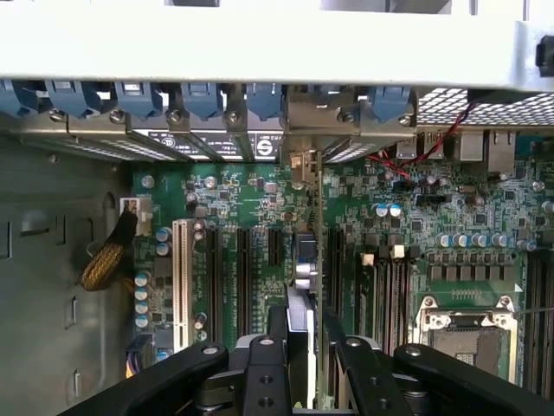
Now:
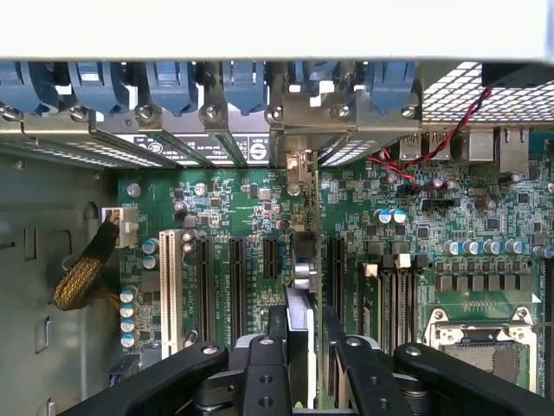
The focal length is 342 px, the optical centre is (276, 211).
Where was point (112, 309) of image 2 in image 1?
[126, 293]
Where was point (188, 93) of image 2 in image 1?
[216, 102]
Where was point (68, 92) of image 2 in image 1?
[108, 97]
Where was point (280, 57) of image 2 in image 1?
[302, 81]
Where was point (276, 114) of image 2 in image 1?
[288, 120]
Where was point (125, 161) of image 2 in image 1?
[143, 155]
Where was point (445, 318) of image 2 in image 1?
[434, 305]
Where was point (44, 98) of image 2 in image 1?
[90, 103]
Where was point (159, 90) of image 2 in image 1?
[191, 99]
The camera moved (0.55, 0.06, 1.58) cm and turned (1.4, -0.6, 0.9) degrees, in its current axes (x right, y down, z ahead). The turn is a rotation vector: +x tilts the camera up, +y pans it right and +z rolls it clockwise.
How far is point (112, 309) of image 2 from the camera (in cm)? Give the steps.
Match in image 1: (126, 293)
Lens distortion: small
Corrected for the turn = (126, 293) rotated by (-1.4, 0.6, -0.9) degrees = (131, 304)
Disparity in x = 131 - 112 = 19 px
Pixels from centre = 131 - 276 = -145 px
Depth = (focal length * move right - pixels from centre * move ahead) / disparity = (342 * 0.55 - (-145) * 1.58) / 19 = (188.1 - (-229.1)) / 19 = 417.2 / 19 = 22.0 cm
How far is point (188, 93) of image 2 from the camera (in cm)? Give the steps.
Match in image 1: (216, 102)
Lens distortion: small
Corrected for the turn = (216, 102) rotated by (-1.4, 0.6, -0.9) degrees = (218, 112)
Disparity in x = 218 - 188 = 30 px
Pixels from centre = 218 - 276 = -58 px
Depth = (focal length * move right - pixels from centre * move ahead) / disparity = (342 * 0.55 - (-58) * 1.58) / 30 = (188.1 - (-91.64)) / 30 = 279.74 / 30 = 9.3 cm
